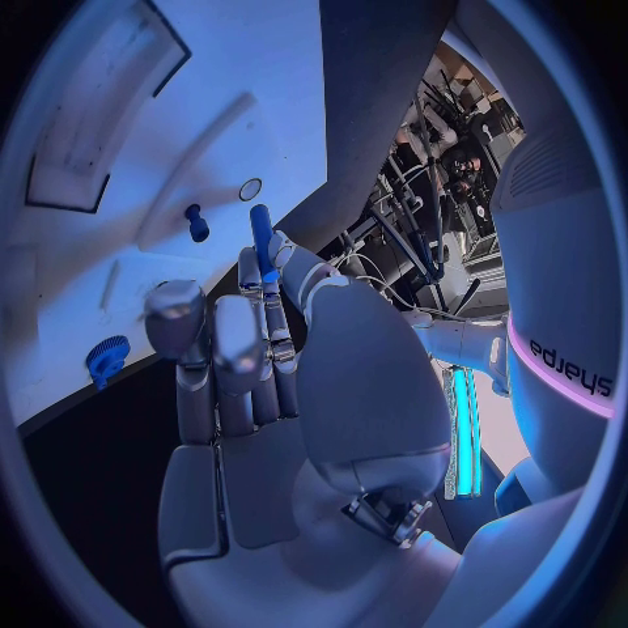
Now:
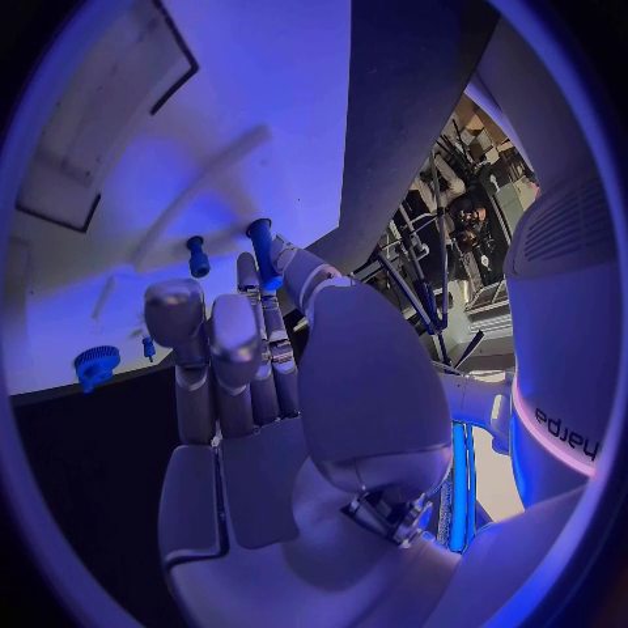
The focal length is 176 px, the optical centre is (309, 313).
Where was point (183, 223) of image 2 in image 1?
[182, 192]
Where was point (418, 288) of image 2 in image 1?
[413, 240]
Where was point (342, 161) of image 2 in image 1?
[324, 116]
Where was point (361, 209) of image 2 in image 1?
[348, 163]
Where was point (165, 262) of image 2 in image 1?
[167, 234]
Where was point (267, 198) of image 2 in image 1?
[257, 159]
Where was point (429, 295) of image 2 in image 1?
[424, 244]
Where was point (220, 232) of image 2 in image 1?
[216, 197]
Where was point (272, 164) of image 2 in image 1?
[259, 126]
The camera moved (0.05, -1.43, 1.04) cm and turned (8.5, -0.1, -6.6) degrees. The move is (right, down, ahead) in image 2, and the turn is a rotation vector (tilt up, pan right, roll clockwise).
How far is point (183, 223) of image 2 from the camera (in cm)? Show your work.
Match in image 1: (182, 192)
Lens distortion: too large to triangulate
Depth ≈ 8.3 cm
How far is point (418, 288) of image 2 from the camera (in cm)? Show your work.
Match in image 1: (413, 240)
Lens distortion: too large to triangulate
Depth ≈ 64.7 cm
